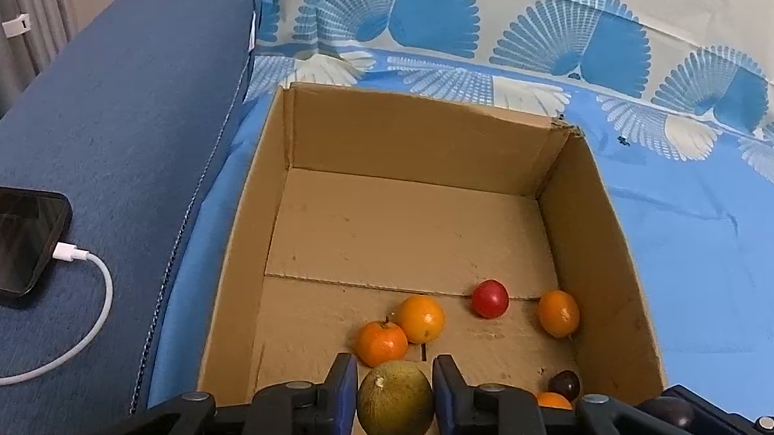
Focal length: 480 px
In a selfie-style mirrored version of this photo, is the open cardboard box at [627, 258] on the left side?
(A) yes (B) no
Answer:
(A) yes
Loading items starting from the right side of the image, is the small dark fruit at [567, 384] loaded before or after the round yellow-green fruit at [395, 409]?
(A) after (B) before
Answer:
(B) before
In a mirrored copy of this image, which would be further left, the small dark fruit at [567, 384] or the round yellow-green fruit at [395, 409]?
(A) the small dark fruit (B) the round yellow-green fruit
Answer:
(A) the small dark fruit
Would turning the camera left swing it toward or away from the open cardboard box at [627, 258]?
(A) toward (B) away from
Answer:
(B) away from
